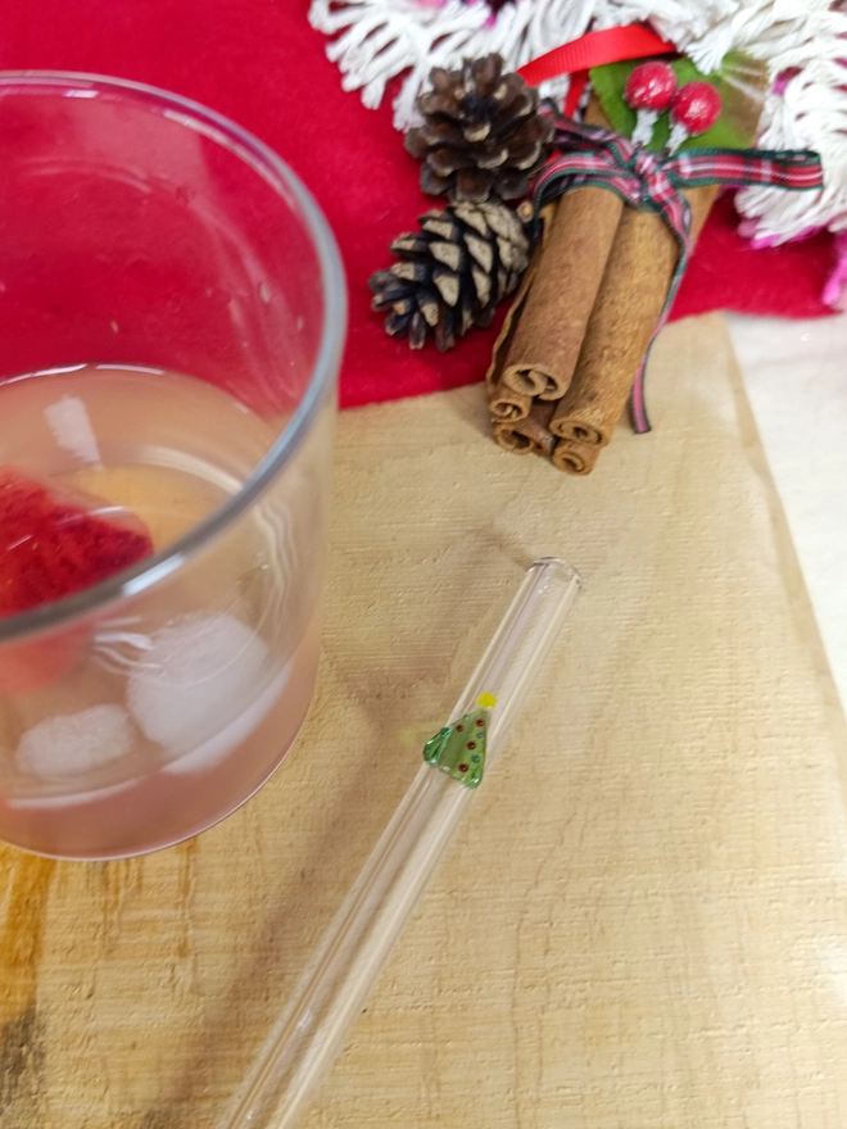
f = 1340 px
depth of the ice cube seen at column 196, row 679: 23 centimeters
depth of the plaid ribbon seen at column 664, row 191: 32 centimeters
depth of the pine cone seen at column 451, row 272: 31 centimeters
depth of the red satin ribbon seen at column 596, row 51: 34 centimeters
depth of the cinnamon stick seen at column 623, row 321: 31 centimeters
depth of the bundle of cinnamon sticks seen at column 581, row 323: 31 centimeters
